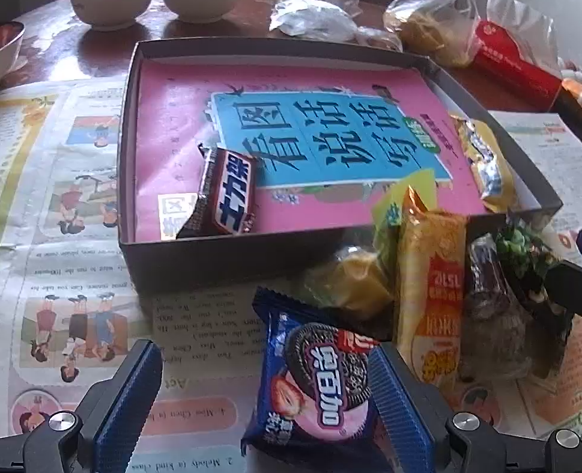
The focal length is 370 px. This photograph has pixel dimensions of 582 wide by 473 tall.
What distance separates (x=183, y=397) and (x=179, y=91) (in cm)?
22.9

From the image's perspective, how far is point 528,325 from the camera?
160mm

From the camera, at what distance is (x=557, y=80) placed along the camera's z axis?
17.30 inches

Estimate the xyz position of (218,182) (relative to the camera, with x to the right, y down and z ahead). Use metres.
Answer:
(-0.037, -0.028, 0.188)

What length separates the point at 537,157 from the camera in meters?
0.36

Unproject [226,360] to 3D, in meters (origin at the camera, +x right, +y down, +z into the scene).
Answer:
(-0.028, 0.056, 0.158)

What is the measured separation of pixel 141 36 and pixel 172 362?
0.39 m

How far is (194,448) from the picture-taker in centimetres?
13.0

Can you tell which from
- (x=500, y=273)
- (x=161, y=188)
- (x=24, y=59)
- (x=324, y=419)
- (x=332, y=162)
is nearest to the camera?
(x=324, y=419)

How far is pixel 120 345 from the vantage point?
0.15 metres

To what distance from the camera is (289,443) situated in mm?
119

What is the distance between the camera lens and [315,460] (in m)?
0.12

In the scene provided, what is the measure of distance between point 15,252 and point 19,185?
57 millimetres

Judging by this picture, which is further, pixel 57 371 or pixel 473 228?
pixel 473 228

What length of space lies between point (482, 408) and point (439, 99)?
0.30 metres

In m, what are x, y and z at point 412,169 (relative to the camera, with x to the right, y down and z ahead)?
(0.089, -0.049, 0.260)

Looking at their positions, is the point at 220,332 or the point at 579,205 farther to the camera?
the point at 579,205

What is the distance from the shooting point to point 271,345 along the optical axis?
142 mm

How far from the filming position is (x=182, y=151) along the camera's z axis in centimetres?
22.7

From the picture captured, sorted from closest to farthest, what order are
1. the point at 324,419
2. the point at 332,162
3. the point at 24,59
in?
the point at 324,419 < the point at 332,162 < the point at 24,59

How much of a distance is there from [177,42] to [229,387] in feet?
0.92

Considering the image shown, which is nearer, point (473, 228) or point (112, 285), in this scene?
point (112, 285)

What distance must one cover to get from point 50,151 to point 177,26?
288 mm
